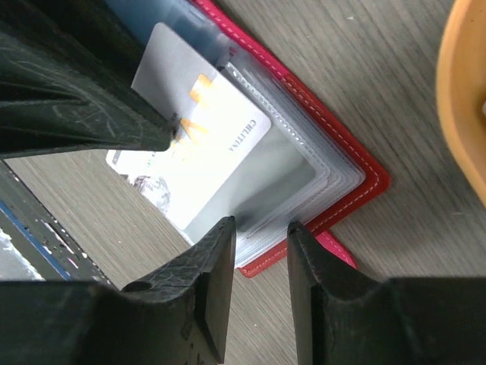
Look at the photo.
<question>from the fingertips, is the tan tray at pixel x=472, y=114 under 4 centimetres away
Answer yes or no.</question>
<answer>no</answer>
